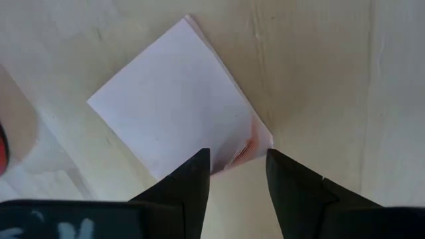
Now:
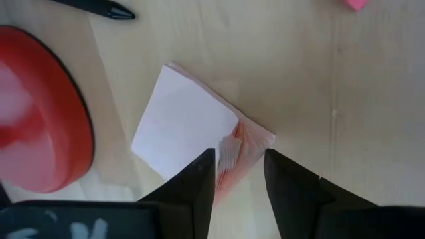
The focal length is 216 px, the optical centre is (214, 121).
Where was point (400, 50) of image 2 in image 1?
out of view
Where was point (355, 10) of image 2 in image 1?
out of view
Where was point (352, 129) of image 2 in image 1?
[279, 49]
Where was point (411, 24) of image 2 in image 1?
out of view
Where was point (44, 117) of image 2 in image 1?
out of view
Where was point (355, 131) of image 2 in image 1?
[282, 50]
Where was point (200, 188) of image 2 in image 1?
on the gripper
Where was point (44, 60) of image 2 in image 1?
out of view
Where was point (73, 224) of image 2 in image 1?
on the gripper
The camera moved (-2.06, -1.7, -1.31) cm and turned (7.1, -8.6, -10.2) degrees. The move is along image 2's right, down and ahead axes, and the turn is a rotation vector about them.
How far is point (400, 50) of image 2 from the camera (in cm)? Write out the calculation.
Match in image 1: out of view, so can't triangulate
Estimated depth ~ 8.7 cm
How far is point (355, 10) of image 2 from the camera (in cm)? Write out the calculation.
Match in image 1: out of view, so can't triangulate
Estimated depth ~ 8.7 cm
